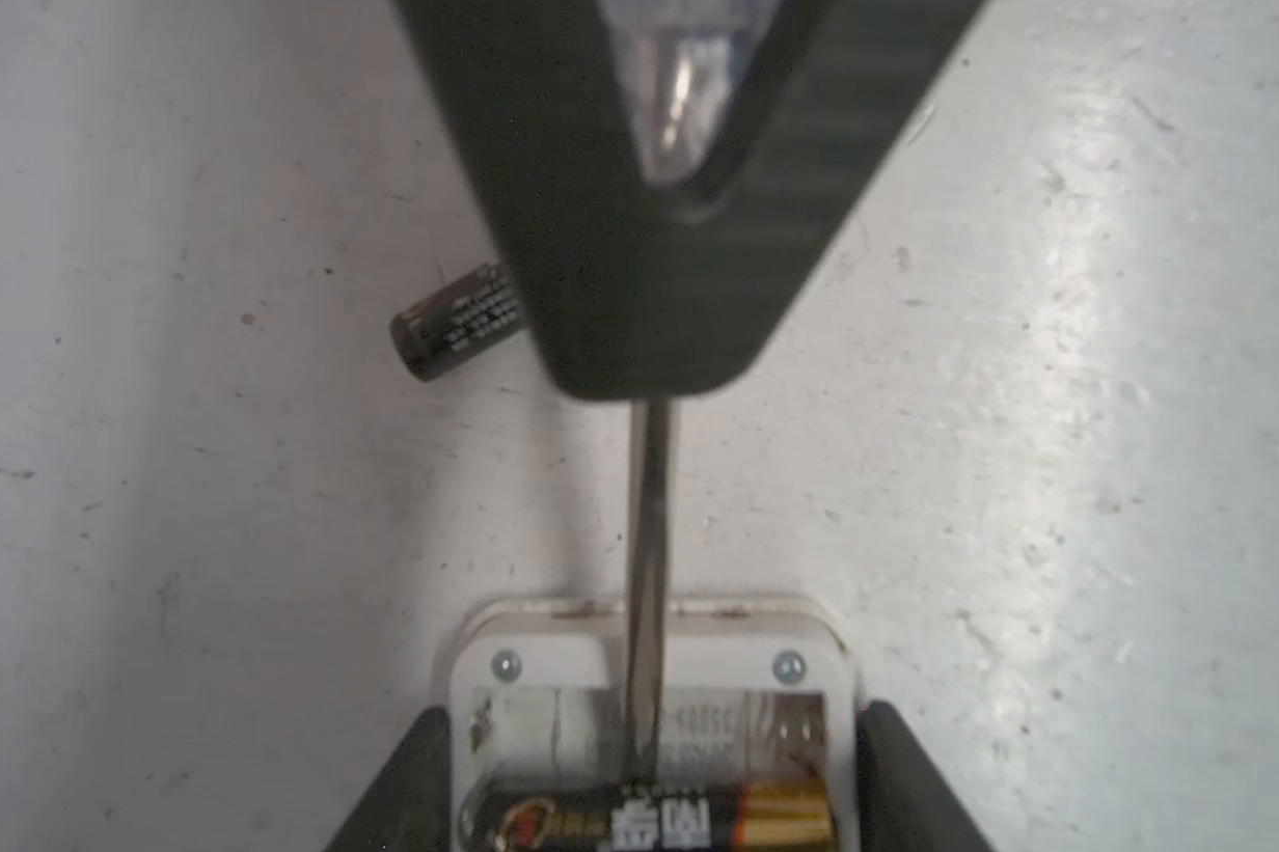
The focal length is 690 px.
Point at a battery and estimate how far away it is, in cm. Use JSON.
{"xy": [742, 831], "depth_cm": 9.0}
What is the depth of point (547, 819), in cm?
9.3
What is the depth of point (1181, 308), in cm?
9.4
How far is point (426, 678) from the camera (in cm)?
10.3
